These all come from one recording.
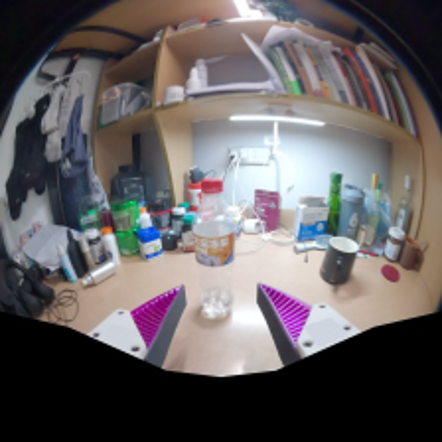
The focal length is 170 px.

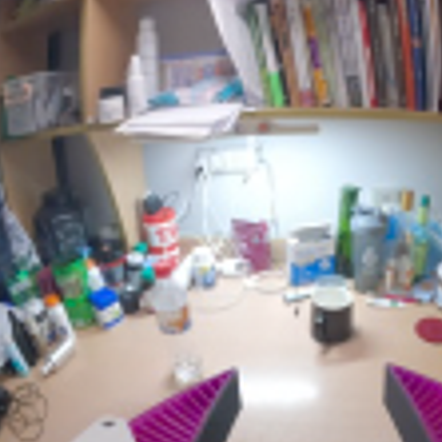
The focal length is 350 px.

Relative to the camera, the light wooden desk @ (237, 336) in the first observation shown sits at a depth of 25 cm.
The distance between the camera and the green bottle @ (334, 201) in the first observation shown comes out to 55 cm.
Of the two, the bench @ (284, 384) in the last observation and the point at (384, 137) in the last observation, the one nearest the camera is the bench @ (284, 384) in the last observation.
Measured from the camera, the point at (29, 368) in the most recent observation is 69 cm away.
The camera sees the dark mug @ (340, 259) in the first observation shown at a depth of 33 cm.
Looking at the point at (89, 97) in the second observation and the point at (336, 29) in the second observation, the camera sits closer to the point at (336, 29) in the second observation.
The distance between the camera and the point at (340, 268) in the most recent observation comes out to 96 cm.
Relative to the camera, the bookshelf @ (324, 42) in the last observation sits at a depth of 62 cm.
